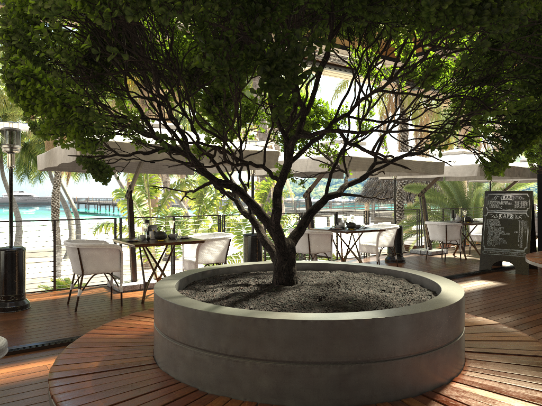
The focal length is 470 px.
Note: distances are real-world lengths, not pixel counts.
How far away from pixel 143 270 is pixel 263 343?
4.51 metres

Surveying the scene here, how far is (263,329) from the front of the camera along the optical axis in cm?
180

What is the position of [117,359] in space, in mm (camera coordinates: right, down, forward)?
(-744, 803, 2271)

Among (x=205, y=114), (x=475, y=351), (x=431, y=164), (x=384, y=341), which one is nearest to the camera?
(x=384, y=341)

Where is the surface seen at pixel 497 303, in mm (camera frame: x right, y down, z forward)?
(2761, 1330, 5714)

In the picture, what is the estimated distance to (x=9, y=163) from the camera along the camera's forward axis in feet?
17.8

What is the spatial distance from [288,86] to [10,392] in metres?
3.03

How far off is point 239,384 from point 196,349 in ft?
0.80

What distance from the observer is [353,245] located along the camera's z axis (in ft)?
26.5

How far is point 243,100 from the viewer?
374cm

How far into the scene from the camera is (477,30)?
1367 millimetres

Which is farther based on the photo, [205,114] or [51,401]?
[205,114]

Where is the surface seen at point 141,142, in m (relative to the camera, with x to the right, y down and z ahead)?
(-0.87, -0.35, 3.17)

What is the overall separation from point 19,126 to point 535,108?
5.56m

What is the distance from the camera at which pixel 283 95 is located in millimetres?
1314

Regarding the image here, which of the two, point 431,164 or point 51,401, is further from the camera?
point 431,164

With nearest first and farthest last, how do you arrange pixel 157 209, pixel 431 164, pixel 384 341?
pixel 384 341 → pixel 431 164 → pixel 157 209

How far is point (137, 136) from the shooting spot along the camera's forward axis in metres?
3.16

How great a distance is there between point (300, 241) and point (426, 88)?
6075 mm

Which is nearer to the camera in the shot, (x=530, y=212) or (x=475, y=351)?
(x=475, y=351)

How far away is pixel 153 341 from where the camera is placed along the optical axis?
255cm

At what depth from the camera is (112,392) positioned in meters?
1.89

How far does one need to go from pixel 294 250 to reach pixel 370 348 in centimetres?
80
